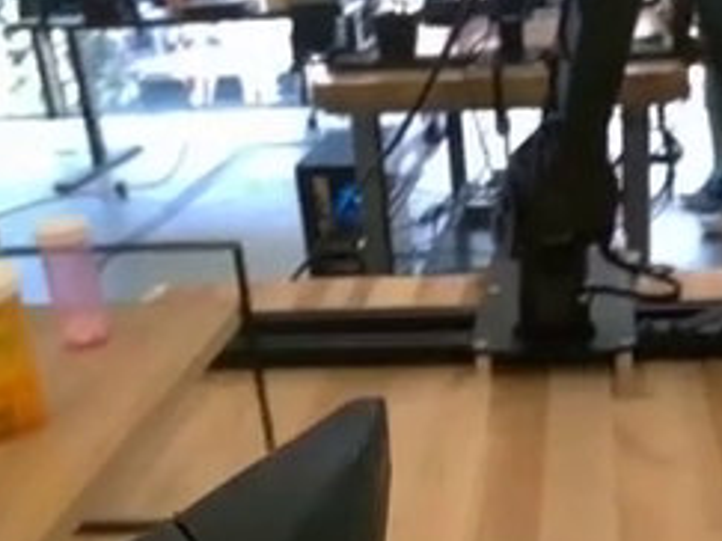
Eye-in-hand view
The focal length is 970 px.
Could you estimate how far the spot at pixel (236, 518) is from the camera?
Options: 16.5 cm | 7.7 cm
7.7 cm
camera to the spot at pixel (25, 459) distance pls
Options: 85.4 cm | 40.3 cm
40.3 cm
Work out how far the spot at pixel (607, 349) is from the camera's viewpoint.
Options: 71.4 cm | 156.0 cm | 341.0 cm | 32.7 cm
71.4 cm
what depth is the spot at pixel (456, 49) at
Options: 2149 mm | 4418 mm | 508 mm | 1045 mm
2149 mm
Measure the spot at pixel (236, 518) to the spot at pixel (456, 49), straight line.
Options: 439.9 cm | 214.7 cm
214.7 cm
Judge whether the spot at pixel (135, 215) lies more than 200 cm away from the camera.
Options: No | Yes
Yes
